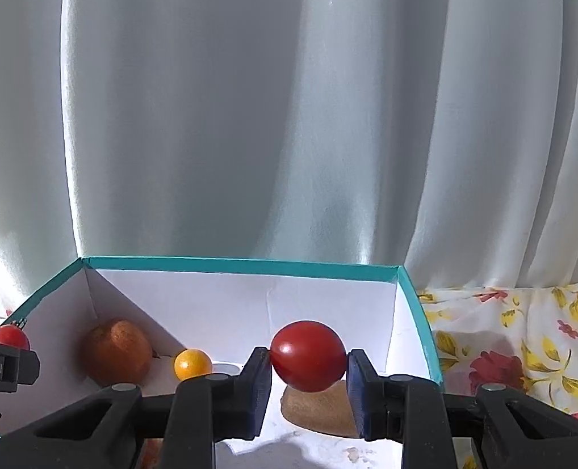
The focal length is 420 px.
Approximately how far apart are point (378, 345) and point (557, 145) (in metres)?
0.288

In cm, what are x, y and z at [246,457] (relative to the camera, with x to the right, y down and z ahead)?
(-3.3, 16.4, 28.0)

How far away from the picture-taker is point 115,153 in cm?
36.4

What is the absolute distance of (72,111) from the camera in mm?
330

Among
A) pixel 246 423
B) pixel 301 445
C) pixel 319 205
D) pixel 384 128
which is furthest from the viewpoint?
pixel 319 205

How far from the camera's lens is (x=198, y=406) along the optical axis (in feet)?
0.263

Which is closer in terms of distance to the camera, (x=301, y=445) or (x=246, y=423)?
(x=246, y=423)

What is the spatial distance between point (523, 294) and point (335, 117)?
31.1cm

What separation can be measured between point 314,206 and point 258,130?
0.094 m

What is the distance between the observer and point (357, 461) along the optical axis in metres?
0.272

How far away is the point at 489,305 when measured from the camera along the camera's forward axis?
43.9cm

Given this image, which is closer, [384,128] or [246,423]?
[246,423]

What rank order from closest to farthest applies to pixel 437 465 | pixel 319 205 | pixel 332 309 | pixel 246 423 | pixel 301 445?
pixel 437 465 → pixel 246 423 → pixel 301 445 → pixel 332 309 → pixel 319 205

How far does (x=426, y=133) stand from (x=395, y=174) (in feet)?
0.169

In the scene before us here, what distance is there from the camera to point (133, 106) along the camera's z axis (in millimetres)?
351

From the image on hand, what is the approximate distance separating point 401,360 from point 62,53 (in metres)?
0.382

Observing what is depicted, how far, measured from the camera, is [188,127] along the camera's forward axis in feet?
1.228

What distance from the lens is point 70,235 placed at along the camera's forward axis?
0.404 m

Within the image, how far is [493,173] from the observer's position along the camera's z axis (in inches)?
15.72

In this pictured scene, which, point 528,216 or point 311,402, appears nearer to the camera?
point 311,402

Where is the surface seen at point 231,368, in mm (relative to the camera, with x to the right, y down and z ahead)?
(-53, 122, 372)

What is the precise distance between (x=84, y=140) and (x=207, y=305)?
187mm

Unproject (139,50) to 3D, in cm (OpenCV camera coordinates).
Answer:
(-13.2, -16.2, 33.1)
